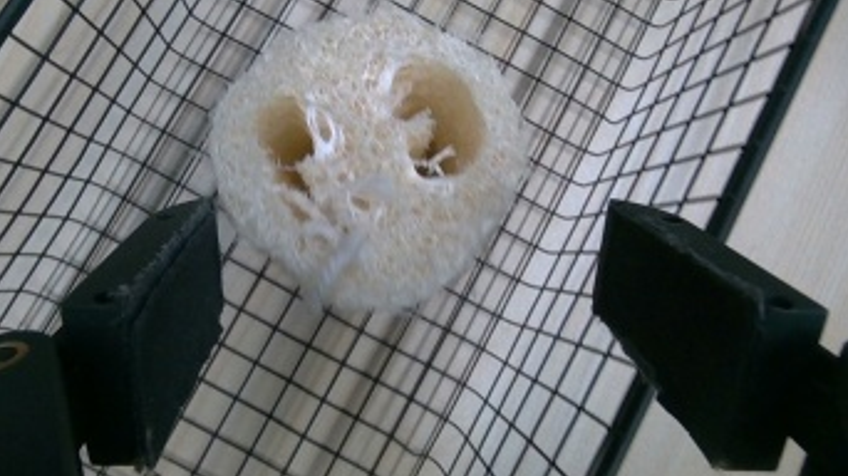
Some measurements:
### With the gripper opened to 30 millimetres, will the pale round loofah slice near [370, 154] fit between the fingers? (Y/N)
N.

